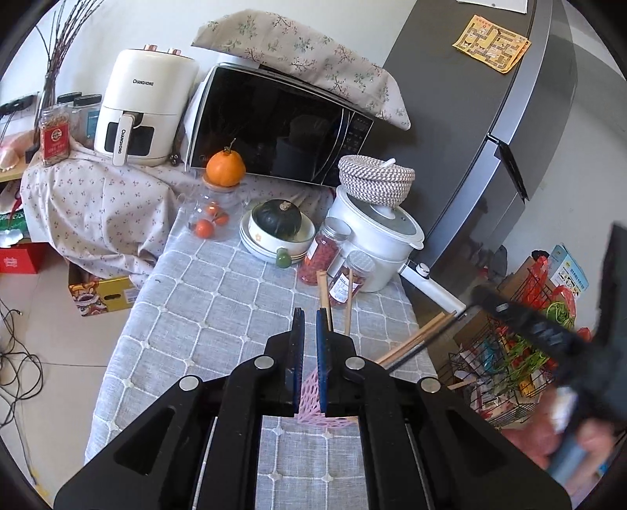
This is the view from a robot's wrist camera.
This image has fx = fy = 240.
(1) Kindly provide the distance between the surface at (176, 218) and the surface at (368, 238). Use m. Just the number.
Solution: 0.451
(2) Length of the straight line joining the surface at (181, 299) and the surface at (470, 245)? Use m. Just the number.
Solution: 0.897
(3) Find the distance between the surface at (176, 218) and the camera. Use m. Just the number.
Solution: 0.516
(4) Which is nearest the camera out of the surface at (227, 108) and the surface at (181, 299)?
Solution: surface at (181, 299)
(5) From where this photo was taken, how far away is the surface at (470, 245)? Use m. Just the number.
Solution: 0.752
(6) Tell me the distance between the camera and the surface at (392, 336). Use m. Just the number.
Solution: 0.506
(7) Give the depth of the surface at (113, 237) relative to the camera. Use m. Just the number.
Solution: 0.463
